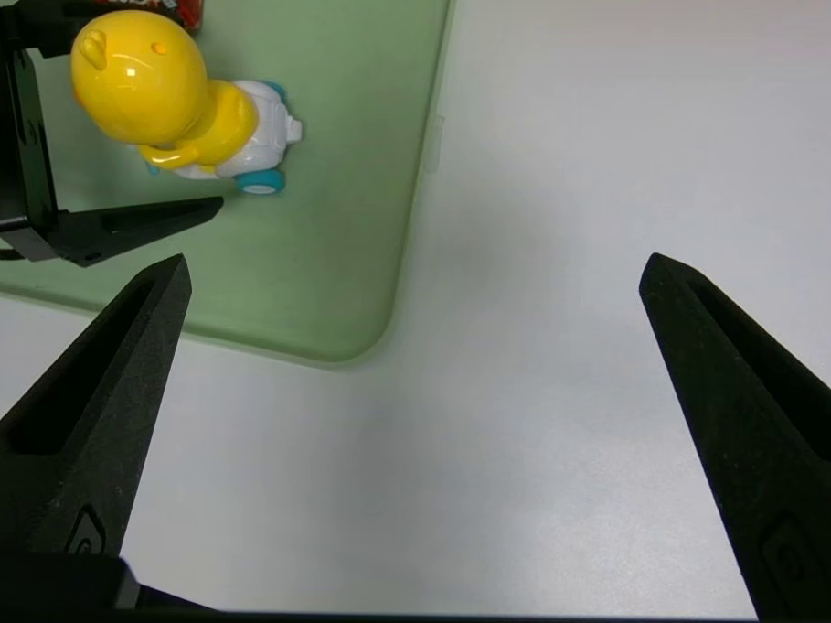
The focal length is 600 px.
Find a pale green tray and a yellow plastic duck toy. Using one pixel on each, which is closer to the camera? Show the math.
Pale green tray: pixel (331, 31), depth ≈ 33.1 cm
Yellow plastic duck toy: pixel (213, 129), depth ≈ 28.1 cm
Comparison: 28.1 < 33.1
Closer to the camera: yellow plastic duck toy
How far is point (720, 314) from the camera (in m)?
0.09
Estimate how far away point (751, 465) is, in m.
0.08
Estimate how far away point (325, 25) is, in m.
0.33
